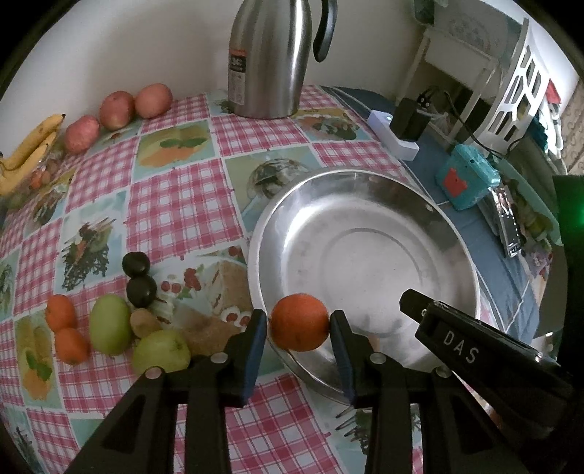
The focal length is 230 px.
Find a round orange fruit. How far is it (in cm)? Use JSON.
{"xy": [300, 322], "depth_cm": 10.9}
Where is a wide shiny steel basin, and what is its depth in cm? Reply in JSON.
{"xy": [365, 233], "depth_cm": 23.1}
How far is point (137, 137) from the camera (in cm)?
25.8
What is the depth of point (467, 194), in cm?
25.8
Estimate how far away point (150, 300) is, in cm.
15.3
